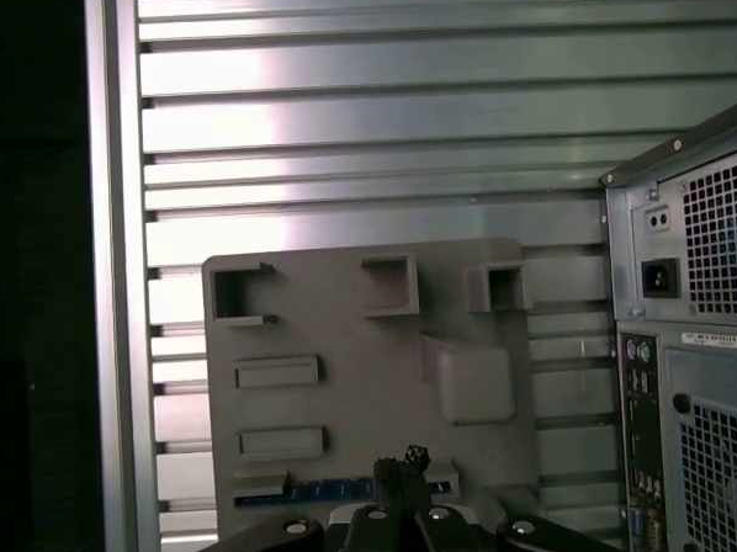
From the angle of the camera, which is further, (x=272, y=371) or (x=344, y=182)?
(x=344, y=182)

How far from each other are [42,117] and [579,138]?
1279 millimetres

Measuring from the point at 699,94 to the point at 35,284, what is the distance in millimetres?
1325

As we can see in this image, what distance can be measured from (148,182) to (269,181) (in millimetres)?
84

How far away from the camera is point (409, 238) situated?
34.0cm

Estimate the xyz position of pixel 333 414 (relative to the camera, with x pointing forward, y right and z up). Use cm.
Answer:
(32.5, -2.4, -9.3)

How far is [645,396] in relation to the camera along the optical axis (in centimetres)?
29.6

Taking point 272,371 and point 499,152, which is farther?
point 499,152

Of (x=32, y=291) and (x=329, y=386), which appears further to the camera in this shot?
(x=32, y=291)

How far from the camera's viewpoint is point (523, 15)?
0.351 metres

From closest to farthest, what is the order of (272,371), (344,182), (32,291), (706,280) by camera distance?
(706,280) → (272,371) → (344,182) → (32,291)

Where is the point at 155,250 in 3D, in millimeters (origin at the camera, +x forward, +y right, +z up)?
(337, -147, 17)

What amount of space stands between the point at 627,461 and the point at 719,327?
12.9 cm

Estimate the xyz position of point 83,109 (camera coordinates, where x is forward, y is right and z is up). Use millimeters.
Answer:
(1168, -684, 400)

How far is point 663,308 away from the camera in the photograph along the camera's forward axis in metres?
0.298

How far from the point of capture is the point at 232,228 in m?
0.339

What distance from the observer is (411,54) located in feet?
1.141

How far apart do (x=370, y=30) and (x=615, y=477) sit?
0.359 meters

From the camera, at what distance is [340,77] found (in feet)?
1.136

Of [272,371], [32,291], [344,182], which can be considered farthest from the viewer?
[32,291]

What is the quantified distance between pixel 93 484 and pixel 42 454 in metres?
0.143

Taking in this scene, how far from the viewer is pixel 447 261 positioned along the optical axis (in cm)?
33.4

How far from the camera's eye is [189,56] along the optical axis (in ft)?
1.133
